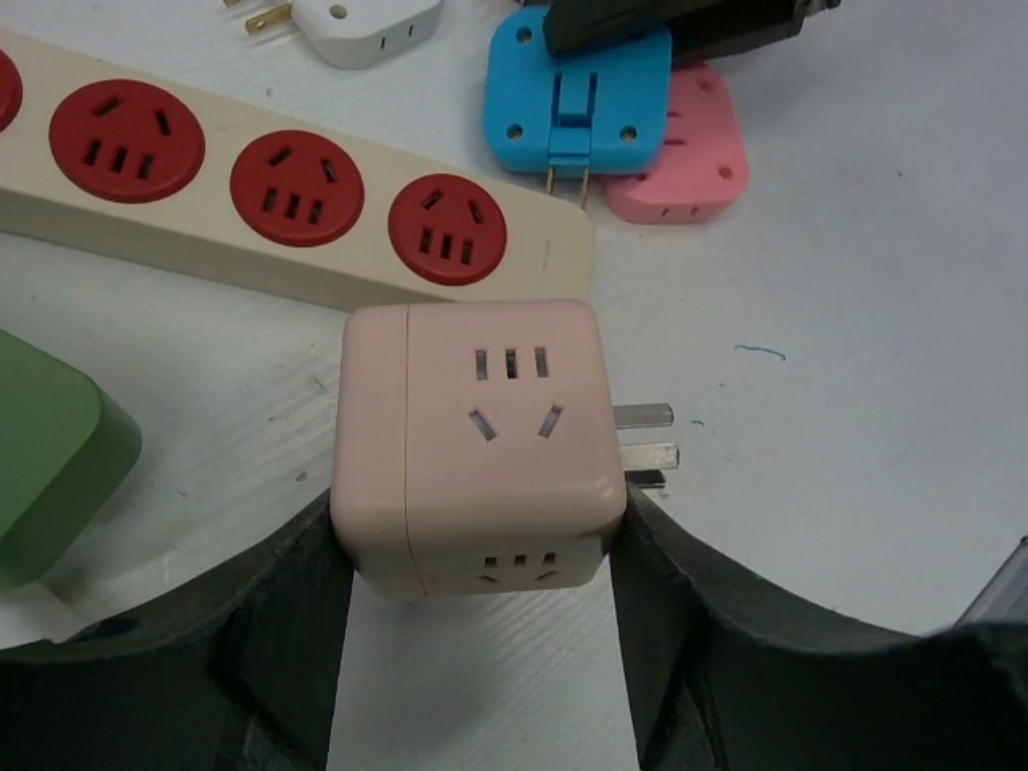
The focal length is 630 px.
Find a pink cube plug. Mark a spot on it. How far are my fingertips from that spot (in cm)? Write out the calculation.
Where the fingertips would meet: at (489, 494), depth ≈ 14.8 cm
Pink cube plug: at (479, 442), depth ≈ 12.0 cm
Ahead = object depth - fingertip depth = 12.0 - 14.8 = -2.8 cm
Right of the fingertips ≈ 0.0 cm
Down from the fingertips ≈ -1.4 cm
Total distance = √(ahead² + right² + down²) = √((-2.8)² + 0.0² + (-1.4)²) = 3.1 cm
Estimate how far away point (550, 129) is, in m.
0.22
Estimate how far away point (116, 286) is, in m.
0.19
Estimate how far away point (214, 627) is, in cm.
7.1
